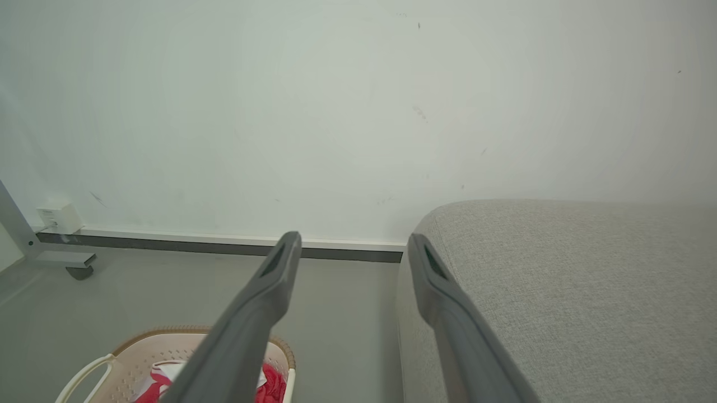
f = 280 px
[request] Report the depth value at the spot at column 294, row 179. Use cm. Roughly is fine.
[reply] roughly 71 cm
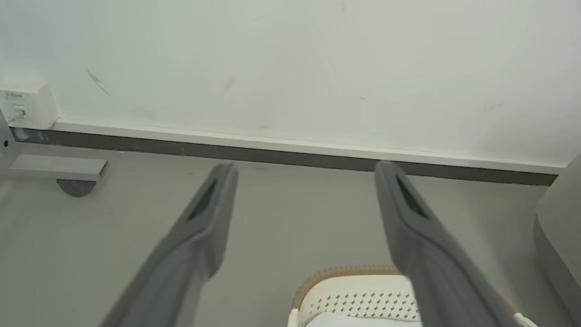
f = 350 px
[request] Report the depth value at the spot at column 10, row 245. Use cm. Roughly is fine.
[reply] roughly 60 cm
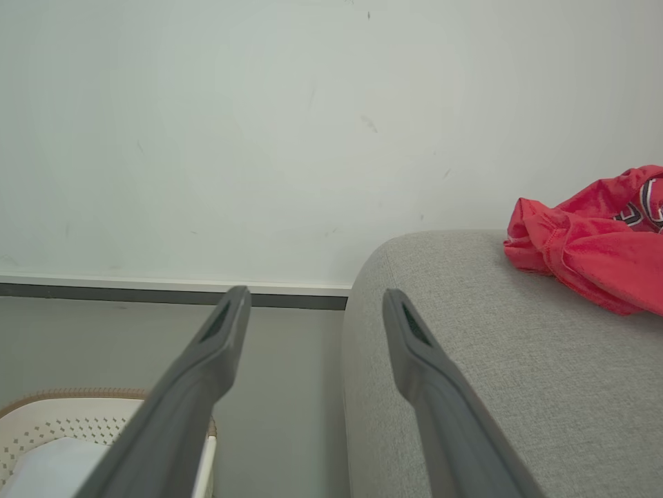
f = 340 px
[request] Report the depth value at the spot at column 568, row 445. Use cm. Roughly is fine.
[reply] roughly 20 cm
